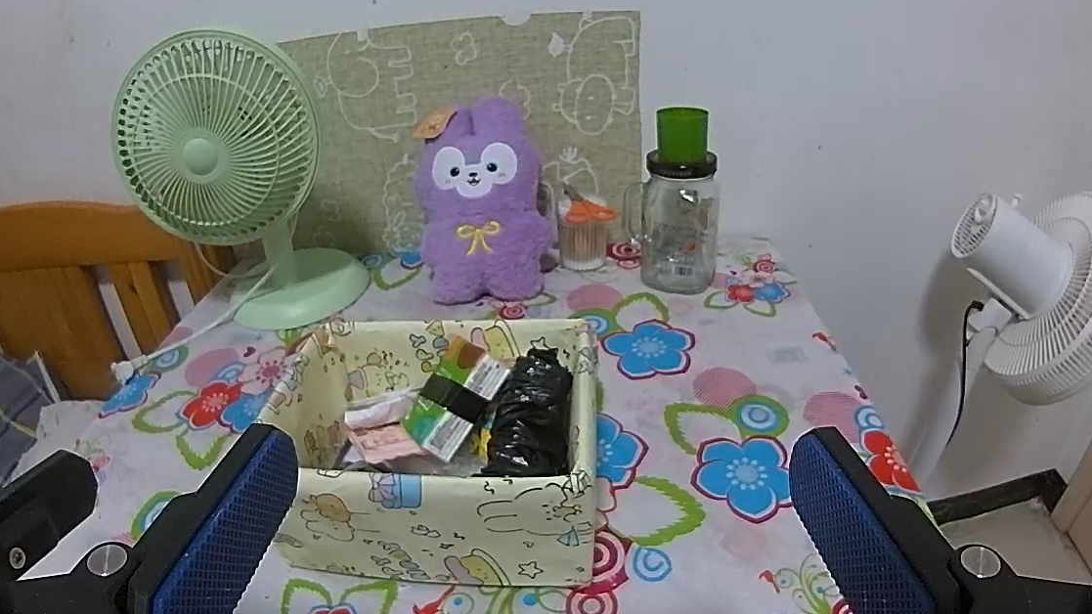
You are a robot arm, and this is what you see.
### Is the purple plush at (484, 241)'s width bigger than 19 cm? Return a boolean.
false

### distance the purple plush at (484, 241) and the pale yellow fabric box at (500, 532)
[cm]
36.4

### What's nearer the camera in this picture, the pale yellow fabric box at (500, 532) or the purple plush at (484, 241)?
pale yellow fabric box

